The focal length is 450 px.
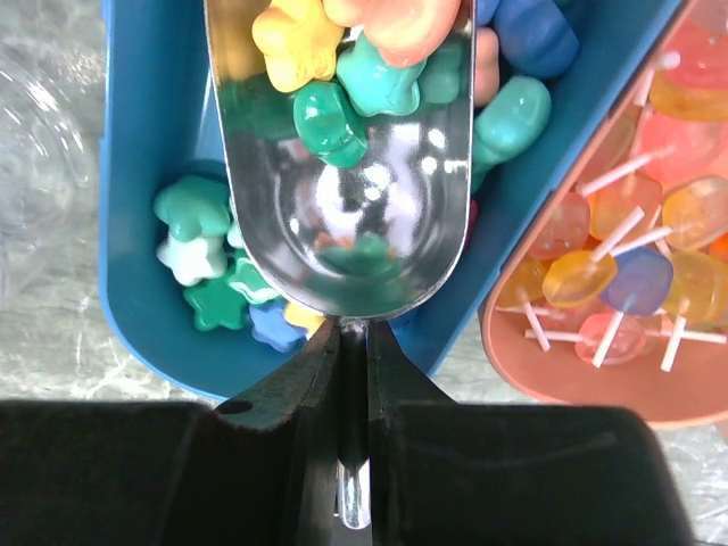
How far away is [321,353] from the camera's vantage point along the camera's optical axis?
0.351 ft

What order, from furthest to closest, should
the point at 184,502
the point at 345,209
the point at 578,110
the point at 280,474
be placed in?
the point at 345,209 > the point at 578,110 > the point at 280,474 > the point at 184,502

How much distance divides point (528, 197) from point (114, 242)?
0.11m

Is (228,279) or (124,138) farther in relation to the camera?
(228,279)

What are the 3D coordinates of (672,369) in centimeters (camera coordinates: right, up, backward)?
(10.6, -3.5, -15.6)

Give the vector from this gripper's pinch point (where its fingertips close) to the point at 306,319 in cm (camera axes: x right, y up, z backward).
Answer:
(-1.7, 0.2, -0.3)

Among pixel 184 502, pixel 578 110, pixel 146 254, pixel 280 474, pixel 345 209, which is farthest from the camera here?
pixel 146 254

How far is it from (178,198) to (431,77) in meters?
0.08

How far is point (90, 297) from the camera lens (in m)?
0.19

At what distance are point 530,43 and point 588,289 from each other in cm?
7.9

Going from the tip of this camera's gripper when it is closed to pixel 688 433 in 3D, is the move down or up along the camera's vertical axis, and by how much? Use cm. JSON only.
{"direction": "down", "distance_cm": 6.2}

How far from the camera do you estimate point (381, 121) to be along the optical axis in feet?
0.37

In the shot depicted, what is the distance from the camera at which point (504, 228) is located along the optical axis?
0.12 meters

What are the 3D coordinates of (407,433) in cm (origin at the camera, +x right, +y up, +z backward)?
(0.3, -1.2, -3.2)

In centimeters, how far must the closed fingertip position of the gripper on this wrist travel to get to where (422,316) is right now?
2.7

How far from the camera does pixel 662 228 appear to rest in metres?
0.14

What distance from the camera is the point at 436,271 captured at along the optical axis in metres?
0.12

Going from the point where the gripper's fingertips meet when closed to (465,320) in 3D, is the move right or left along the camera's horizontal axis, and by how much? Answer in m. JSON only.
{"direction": "right", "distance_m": 0.031}

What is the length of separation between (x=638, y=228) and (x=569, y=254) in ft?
0.08

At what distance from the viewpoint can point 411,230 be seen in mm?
120

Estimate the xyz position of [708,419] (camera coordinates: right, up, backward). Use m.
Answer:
(0.110, -0.049, -0.146)

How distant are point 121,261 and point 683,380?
0.19 metres

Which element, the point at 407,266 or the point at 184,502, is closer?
the point at 184,502

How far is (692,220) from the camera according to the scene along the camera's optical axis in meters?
0.14

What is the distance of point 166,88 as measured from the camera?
11.5 cm

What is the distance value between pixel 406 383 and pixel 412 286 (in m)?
0.04

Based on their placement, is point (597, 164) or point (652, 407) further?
point (652, 407)
